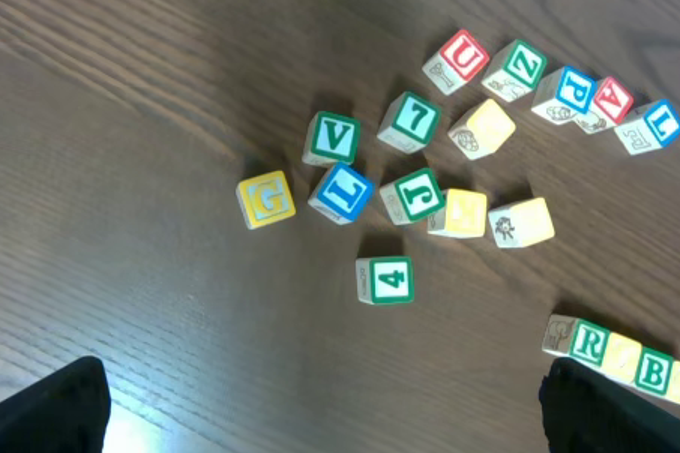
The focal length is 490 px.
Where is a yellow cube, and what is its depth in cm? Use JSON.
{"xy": [457, 221], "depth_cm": 33.9}
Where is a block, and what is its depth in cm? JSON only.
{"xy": [484, 129], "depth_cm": 34.9}
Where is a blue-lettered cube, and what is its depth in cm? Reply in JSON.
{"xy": [343, 192], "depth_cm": 32.2}
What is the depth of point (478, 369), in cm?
36.5
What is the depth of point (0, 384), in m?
0.295
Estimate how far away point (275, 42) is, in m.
0.353
